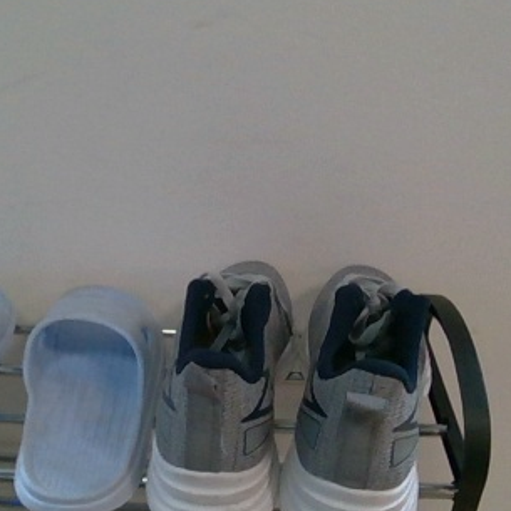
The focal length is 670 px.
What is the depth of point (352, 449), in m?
0.365
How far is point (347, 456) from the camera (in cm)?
36.8
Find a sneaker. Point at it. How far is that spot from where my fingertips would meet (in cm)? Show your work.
Where the fingertips would meet: at (260, 484), depth ~ 10.0 cm
Sneaker: at (213, 476), depth ~ 41.1 cm
Forward = object depth - fingertip depth = 41.1 - 10.0 = 31.1 cm
Right of the fingertips ~ -0.5 cm
Down from the fingertips ~ 6.5 cm
Straight-line distance = sqrt(forward**2 + right**2 + down**2) = sqrt(31.1**2 + (-0.5)**2 + 6.5**2) = 31.8 cm
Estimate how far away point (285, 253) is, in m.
0.564
